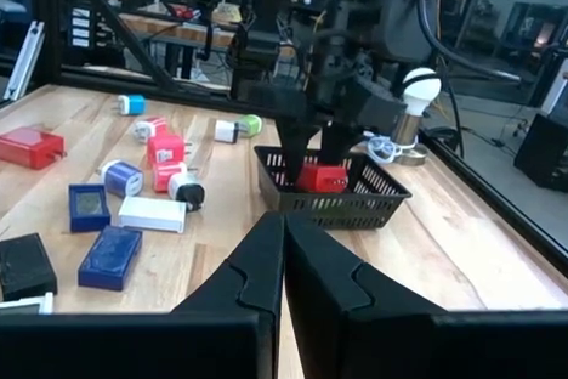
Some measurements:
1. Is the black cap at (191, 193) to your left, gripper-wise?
yes
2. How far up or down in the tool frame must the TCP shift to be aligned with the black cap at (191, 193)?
down 11.3 centimeters
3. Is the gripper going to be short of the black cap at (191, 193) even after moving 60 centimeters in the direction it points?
no
